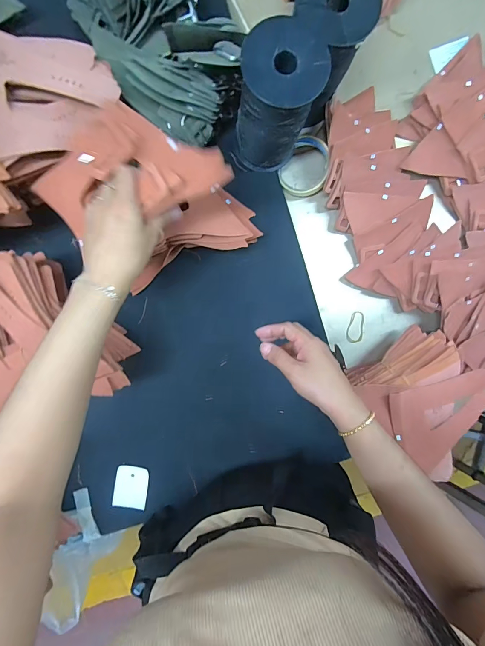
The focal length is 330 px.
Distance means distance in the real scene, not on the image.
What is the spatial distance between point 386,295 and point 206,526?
44.1cm

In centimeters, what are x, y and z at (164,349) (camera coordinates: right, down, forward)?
(-12.8, 4.3, 53.7)

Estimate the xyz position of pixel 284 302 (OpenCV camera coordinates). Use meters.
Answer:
(0.069, -0.034, 0.533)

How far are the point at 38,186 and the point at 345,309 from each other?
47.9 centimetres

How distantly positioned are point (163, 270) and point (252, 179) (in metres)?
0.201

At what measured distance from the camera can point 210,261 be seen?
521 millimetres

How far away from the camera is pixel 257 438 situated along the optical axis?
0.542m

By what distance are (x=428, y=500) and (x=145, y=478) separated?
0.420 meters

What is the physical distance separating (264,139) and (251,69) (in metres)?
0.091

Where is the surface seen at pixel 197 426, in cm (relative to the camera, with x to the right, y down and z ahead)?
(-7.6, 17.2, 54.5)

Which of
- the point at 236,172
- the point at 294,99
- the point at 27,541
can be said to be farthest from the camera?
the point at 236,172

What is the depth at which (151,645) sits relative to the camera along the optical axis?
0.197m

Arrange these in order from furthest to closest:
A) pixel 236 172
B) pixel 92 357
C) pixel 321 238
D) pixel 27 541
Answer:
pixel 321 238 → pixel 236 172 → pixel 92 357 → pixel 27 541

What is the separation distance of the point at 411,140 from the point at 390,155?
0.169 ft

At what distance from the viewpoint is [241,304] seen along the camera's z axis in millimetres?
532

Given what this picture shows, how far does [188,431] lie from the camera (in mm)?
545

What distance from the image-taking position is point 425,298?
1.734 ft

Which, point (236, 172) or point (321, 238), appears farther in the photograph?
point (321, 238)

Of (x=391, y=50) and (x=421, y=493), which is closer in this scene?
(x=421, y=493)

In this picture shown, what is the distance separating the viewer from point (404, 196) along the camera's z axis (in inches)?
20.88

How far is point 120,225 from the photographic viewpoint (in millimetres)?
328

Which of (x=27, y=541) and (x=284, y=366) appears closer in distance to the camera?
(x=27, y=541)

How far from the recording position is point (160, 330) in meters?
0.533
